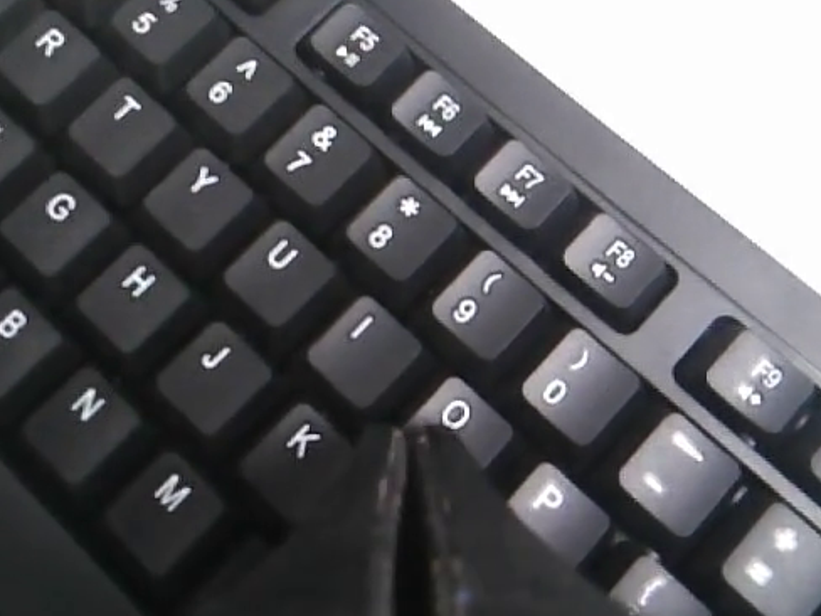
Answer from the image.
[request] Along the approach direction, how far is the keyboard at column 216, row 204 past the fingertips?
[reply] 3.5 centimeters
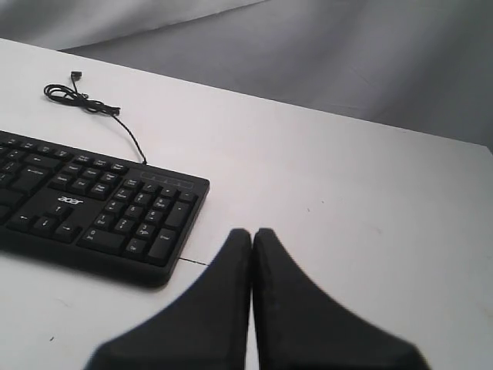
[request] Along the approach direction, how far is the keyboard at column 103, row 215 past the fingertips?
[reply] 20.5 centimeters
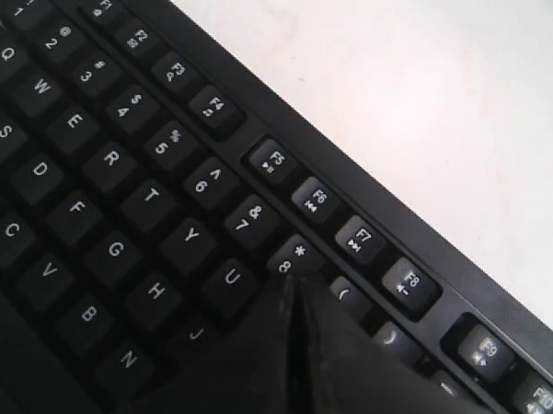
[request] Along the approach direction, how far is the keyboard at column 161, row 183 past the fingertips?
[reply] 4.3 centimeters
